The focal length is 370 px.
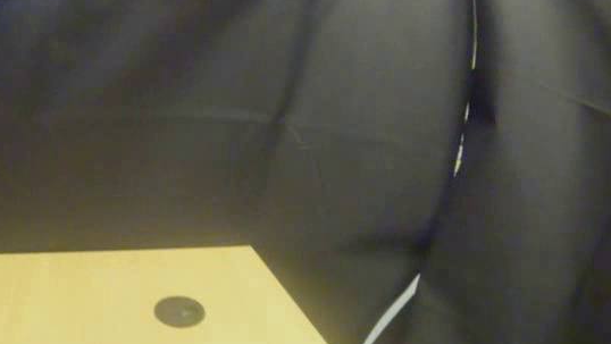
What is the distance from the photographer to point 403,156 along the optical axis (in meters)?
0.49

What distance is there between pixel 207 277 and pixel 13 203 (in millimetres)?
276

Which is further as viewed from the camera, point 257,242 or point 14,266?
point 257,242

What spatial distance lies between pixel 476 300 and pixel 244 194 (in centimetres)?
35.0

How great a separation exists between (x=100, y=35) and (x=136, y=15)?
50mm

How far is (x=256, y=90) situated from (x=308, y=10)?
151mm

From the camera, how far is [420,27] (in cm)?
45.6

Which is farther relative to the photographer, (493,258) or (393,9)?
(393,9)

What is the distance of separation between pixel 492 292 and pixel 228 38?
1.526 ft

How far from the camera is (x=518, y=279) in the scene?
35.4 centimetres

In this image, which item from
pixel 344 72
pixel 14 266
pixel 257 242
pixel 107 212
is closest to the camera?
pixel 14 266

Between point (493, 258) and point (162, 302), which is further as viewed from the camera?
point (493, 258)

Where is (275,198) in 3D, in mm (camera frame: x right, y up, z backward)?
(-42, -42, -514)

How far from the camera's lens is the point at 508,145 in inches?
15.66

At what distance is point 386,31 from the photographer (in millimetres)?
461

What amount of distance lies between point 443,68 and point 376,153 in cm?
17.0

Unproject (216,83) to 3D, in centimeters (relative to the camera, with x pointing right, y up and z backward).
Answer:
(-10.4, 12.9, -44.0)

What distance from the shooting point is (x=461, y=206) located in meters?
0.45

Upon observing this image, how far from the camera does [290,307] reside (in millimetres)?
373

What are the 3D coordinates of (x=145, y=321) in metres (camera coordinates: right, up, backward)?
(-0.149, -0.160, -0.294)

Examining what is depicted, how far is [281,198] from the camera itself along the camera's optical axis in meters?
0.51

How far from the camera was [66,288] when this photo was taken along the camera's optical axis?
0.31m

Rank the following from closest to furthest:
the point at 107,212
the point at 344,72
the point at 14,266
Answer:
1. the point at 14,266
2. the point at 107,212
3. the point at 344,72
